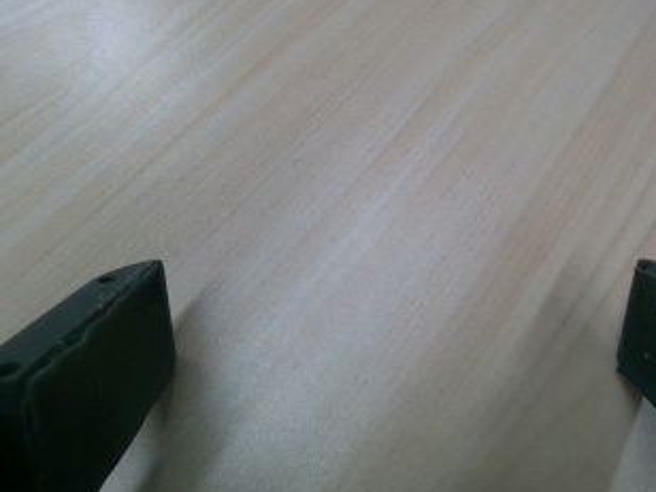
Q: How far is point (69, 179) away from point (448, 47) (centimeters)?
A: 11.4 cm
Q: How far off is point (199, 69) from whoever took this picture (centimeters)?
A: 13.9 cm
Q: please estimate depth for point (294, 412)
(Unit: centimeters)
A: 9.6 cm
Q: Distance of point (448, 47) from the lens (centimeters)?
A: 13.9 cm
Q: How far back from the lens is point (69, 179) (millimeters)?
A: 123 mm
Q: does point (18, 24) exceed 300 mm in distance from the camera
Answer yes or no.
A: No
